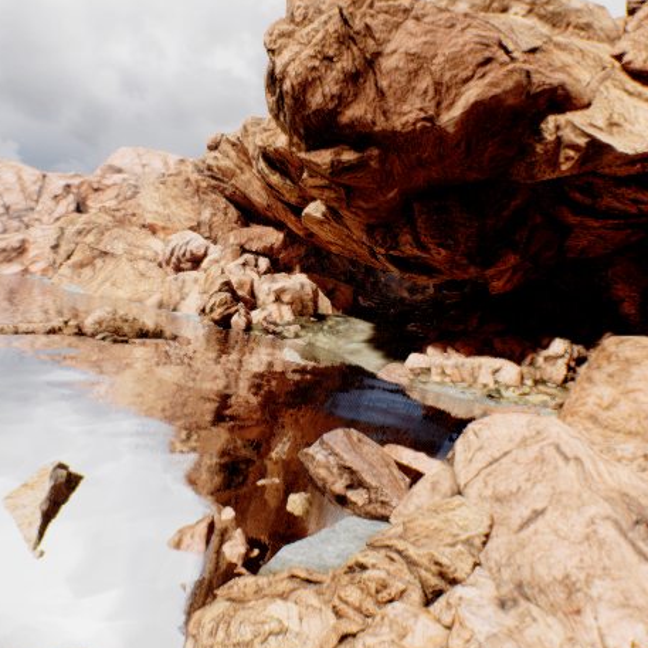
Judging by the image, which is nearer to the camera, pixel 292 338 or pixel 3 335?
pixel 3 335

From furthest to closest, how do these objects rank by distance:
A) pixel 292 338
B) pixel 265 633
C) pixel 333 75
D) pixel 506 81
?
1. pixel 292 338
2. pixel 333 75
3. pixel 506 81
4. pixel 265 633

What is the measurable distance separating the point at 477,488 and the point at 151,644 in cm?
744

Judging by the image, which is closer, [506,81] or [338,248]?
[506,81]

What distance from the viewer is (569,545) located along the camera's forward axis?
7.78 m

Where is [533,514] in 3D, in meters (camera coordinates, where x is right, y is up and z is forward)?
(3.48, -3.14, 8.35)

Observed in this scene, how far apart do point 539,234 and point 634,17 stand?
1989cm

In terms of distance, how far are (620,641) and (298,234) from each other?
7417 centimetres

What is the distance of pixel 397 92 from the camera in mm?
33298

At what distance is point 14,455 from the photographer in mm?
16203

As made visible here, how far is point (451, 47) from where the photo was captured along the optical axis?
3231 cm

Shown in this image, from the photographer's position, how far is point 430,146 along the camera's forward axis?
34.6m

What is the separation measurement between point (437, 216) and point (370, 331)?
25.6 meters

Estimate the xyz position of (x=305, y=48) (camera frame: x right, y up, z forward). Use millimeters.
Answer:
(-1537, 22506, 34996)

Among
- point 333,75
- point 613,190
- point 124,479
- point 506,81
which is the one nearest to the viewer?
point 124,479

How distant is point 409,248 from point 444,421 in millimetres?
18070

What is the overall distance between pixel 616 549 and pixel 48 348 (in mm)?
35350

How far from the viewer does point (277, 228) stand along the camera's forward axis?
249 ft

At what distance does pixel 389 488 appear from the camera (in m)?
17.3

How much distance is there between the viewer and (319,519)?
53.8 ft

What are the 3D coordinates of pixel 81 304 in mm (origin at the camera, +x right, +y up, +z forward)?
(-33820, 2834, 60383)

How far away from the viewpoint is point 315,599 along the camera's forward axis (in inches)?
353

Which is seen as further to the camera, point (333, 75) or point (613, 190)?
point (613, 190)
